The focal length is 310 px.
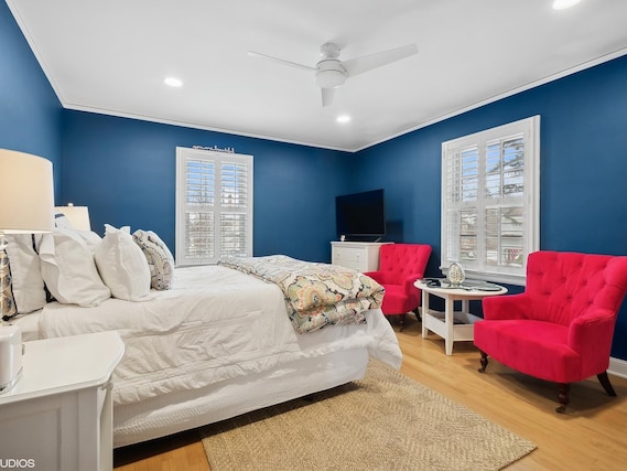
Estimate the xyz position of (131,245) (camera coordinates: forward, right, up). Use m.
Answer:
(1.72, -1.03, -0.06)

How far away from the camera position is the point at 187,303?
5.64 feet

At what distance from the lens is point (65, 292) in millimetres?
1496

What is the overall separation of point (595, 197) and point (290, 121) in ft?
10.9

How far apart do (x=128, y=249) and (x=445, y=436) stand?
6.87ft

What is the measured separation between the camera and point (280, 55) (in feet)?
8.69

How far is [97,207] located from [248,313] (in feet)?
10.1

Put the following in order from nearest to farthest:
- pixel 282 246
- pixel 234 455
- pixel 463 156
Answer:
pixel 234 455
pixel 463 156
pixel 282 246

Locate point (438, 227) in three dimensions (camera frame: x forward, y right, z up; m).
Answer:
(4.27, 1.65, 0.10)

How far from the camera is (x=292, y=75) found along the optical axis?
2.97 meters

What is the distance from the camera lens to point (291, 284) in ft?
6.69

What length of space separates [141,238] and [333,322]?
1.36 m

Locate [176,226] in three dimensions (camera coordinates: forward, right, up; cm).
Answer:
(424, -189, 12)

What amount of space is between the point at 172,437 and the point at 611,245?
368 centimetres

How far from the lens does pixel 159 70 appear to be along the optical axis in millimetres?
2837

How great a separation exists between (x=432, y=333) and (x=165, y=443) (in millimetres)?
3044

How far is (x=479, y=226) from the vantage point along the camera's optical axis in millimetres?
3754

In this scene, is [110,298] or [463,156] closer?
[110,298]

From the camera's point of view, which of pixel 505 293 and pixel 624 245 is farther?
pixel 505 293

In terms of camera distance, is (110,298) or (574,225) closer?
(110,298)

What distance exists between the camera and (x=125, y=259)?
1654 mm

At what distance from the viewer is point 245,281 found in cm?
227

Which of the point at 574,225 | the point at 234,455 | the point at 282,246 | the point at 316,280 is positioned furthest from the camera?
the point at 282,246
